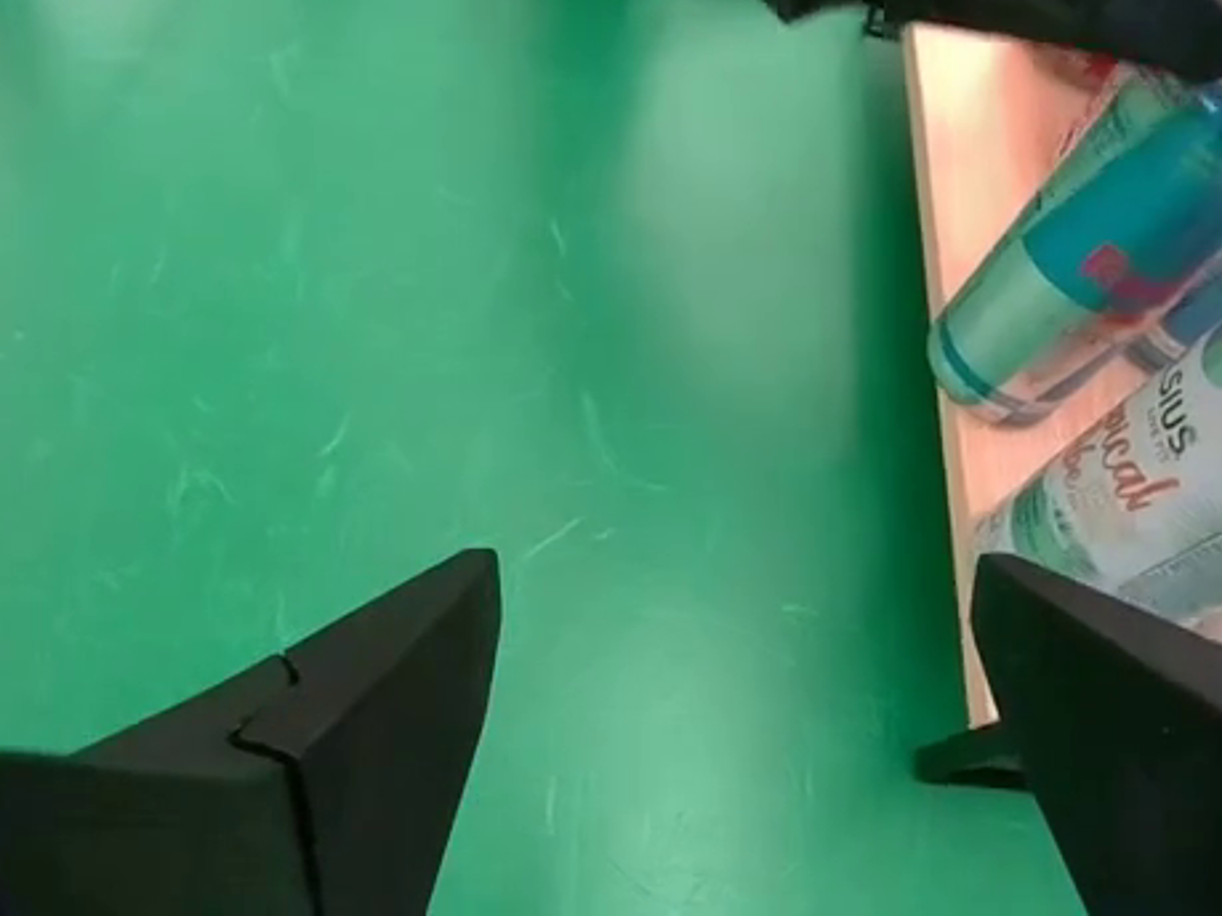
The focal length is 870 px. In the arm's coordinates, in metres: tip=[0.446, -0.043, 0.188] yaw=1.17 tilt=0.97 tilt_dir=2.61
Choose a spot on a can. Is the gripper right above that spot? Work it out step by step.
Can: pixel (1191, 158)
Where the gripper would land: (573, 839)
Error right in the picture ≈ 0.123 m
Error up in the picture ≈ 0.128 m
Picture right, in the arm's axes = (cos(yaw), sin(yaw)) = (cos(1.17), sin(1.17)) = (0.390, 0.921)
Picture up, in the arm's axes = (-sin(yaw), cos(yaw)) = (-0.921, 0.390)
Move = error right × picture right + error up × picture up = 0.123 × (0.390, 0.921) + 0.128 × (-0.921, 0.390) = (-0.070, 0.163) m
Target = tip + move = (0.446, -0.043) + (-0.070, 0.163) = (0.376, 0.120) m
Distance to move = √((-0.070)² + 0.163²) = 0.177 m
Lined up (within 0.02 m)? 0.177 ≥ 0.02, so no
